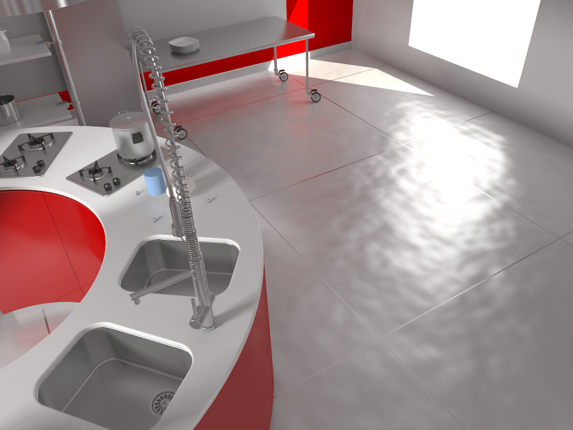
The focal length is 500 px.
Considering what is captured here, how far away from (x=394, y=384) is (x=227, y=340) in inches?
46.7

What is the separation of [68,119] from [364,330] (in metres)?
3.69

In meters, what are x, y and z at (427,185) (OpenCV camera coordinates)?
(1.07, -0.23, 3.76)

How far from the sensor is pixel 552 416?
2256mm

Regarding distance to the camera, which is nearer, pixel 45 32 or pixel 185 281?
pixel 185 281

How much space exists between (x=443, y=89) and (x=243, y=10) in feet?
7.16

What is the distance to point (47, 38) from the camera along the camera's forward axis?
13.6 ft

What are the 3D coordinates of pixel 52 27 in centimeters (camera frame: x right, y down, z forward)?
(-180, -144, 382)

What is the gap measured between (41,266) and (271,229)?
4.68 feet

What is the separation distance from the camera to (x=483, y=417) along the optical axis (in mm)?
2262

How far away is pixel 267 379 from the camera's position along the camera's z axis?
201 cm

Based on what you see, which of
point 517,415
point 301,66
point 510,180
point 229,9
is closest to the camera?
point 517,415

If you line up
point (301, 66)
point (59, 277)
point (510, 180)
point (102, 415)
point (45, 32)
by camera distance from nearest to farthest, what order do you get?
point (102, 415) → point (59, 277) → point (510, 180) → point (45, 32) → point (301, 66)

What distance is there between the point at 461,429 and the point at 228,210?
143cm

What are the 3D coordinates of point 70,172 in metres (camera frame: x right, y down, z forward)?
(-1.05, -0.21, 2.40)

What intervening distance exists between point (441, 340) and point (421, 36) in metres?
3.85

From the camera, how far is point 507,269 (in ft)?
9.89

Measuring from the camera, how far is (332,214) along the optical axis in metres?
3.51

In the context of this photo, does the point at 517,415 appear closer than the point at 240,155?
Yes

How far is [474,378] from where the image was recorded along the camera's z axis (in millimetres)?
2426

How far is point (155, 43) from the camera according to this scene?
4.51 meters

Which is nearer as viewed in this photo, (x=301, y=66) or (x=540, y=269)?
(x=540, y=269)

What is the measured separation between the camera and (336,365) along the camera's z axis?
8.24 feet
